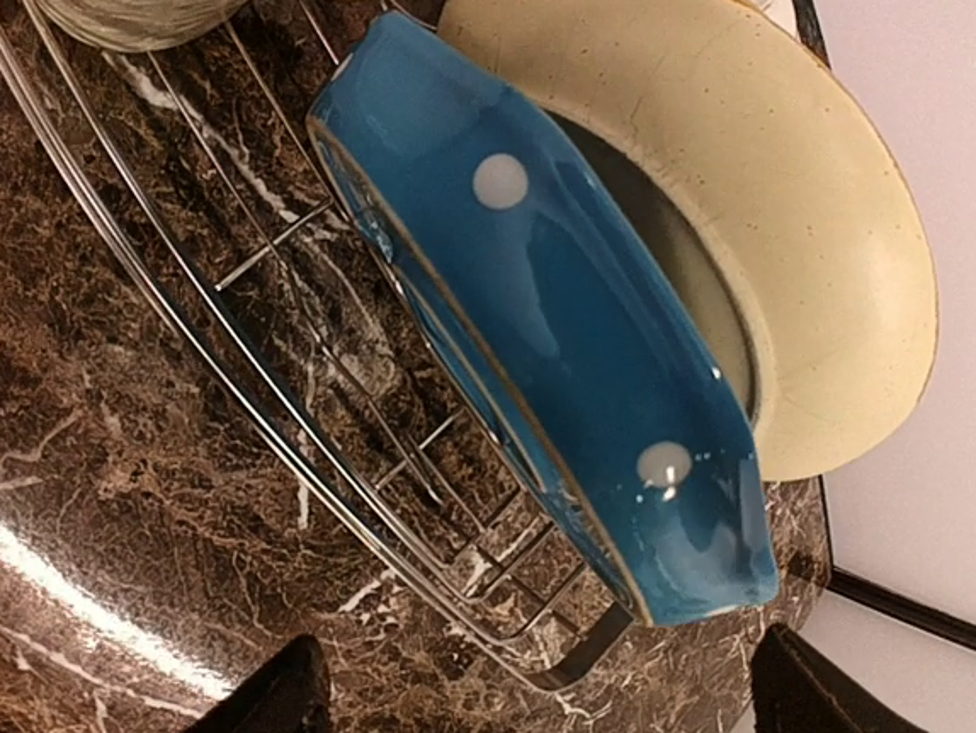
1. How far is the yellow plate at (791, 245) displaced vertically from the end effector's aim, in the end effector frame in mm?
64 mm up
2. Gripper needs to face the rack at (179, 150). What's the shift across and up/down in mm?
137 mm to the left and 84 mm up
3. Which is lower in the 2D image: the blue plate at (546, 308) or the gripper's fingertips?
the gripper's fingertips
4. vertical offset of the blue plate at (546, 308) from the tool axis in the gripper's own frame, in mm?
61 mm up
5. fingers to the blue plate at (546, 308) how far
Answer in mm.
about 62 mm
